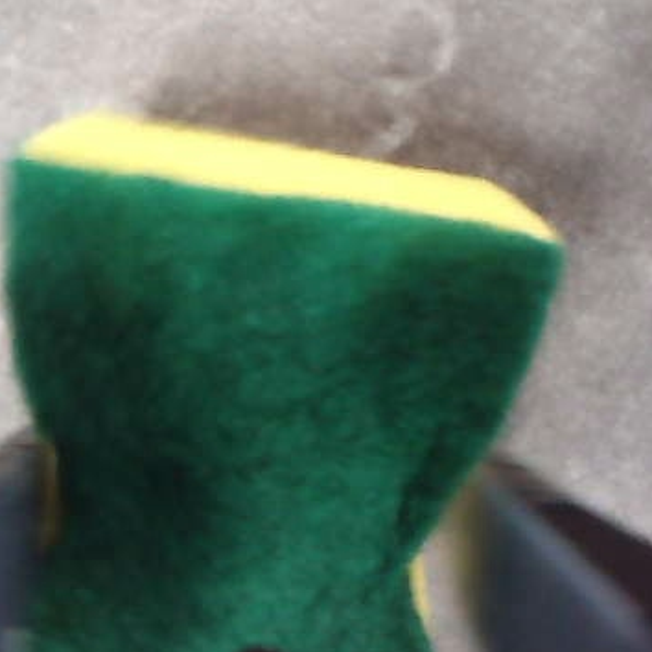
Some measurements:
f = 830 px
### Is moving up or moving down in the wrist cam view what aims the gripper at the sponge near (275, 339)?
up

### depth of the sponge near (275, 339)
A rough figure will do.
10 centimetres

